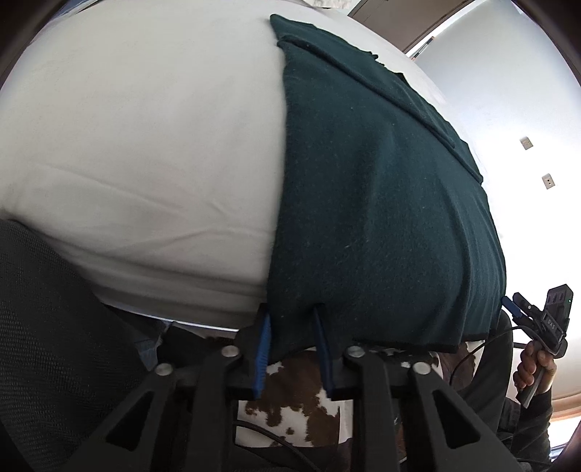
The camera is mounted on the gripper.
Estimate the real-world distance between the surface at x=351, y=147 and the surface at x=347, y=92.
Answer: 81 millimeters
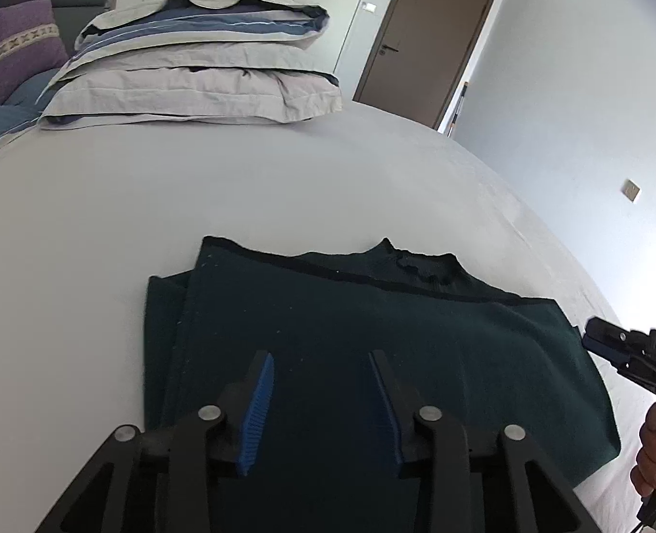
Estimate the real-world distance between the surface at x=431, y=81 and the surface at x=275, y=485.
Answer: 3541 millimeters
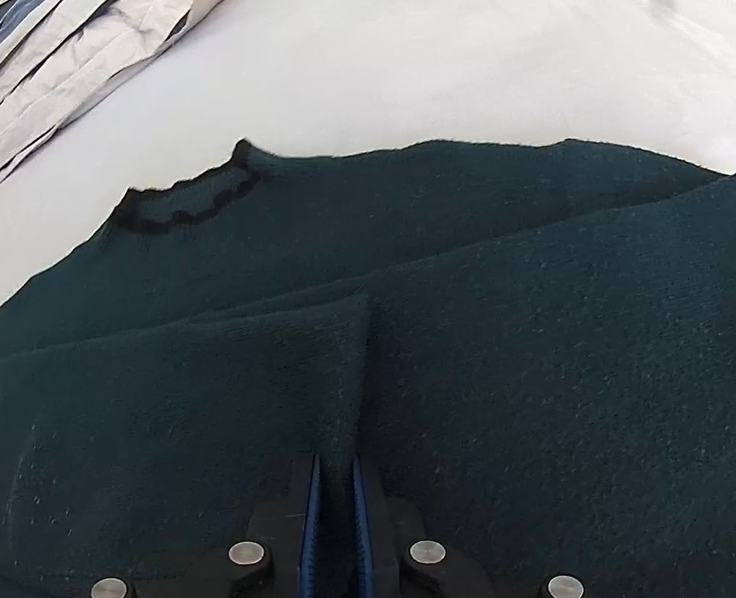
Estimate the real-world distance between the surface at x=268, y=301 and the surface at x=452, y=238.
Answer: 78 millimeters
